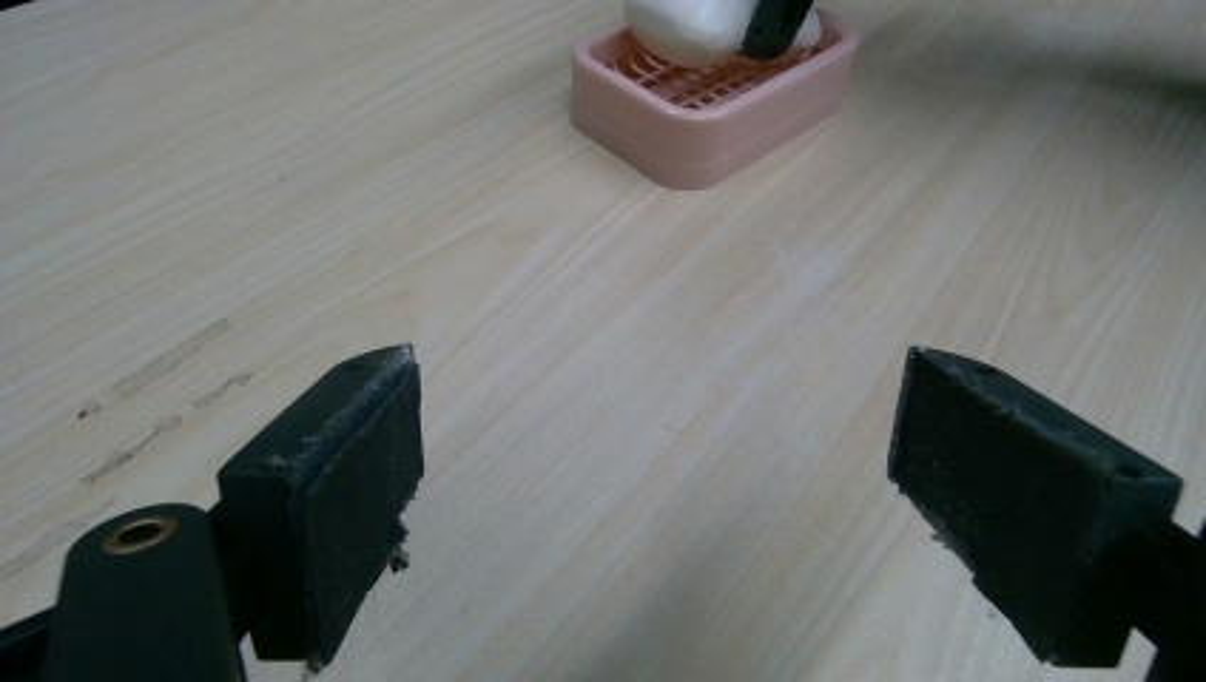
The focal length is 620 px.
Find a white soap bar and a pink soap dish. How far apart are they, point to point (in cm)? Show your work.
White soap bar: pixel (689, 29), depth ≈ 24.4 cm
Pink soap dish: pixel (689, 120), depth ≈ 24.4 cm
Difference across the image ≈ 3.7 cm
Depth difference = 24.4 - 24.4 = 0.0 cm
Straight-line distance = sqrt(difference across the image^2 + depth difference^2) = sqrt(3.7^2 + 0.0^2) = 3.7 cm
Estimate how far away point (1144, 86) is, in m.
0.33
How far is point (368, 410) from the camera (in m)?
0.08
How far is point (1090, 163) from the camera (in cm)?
28.6
